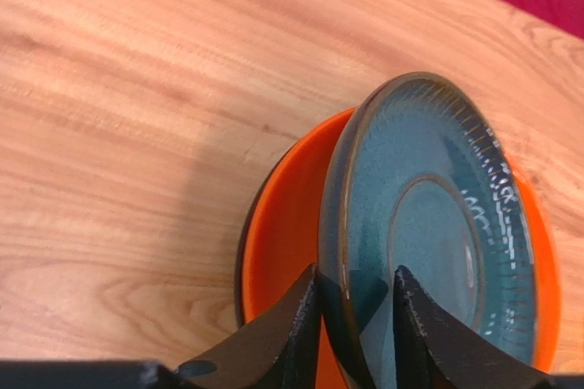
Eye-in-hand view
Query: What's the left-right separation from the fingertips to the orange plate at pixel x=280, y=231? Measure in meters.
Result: 0.028 m to the left
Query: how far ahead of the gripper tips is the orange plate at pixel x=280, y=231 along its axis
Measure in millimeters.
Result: About 25 mm
